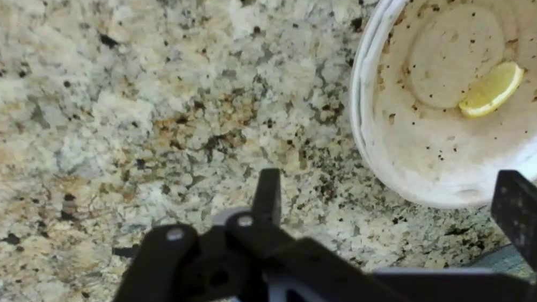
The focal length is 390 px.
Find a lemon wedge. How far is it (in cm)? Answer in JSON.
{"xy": [491, 90], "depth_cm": 32.3}
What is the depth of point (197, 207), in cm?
33.8
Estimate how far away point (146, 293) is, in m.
0.086
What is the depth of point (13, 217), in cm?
30.4
